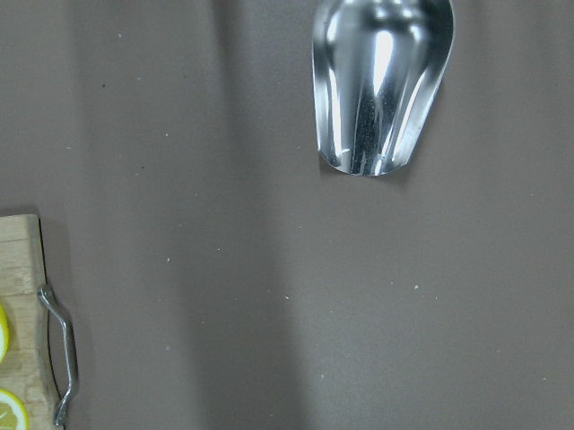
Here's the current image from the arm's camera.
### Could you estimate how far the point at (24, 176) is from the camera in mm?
Approximately 351 mm.

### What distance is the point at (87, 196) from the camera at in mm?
Approximately 346 mm.

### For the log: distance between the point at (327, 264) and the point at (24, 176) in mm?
Approximately 266 mm.

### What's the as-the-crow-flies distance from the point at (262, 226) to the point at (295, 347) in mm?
Approximately 101 mm.

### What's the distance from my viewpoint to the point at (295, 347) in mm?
Approximately 333 mm.

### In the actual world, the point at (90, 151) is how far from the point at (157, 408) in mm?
Approximately 220 mm.

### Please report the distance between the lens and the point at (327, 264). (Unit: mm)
Approximately 329 mm.

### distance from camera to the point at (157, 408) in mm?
Approximately 344 mm.

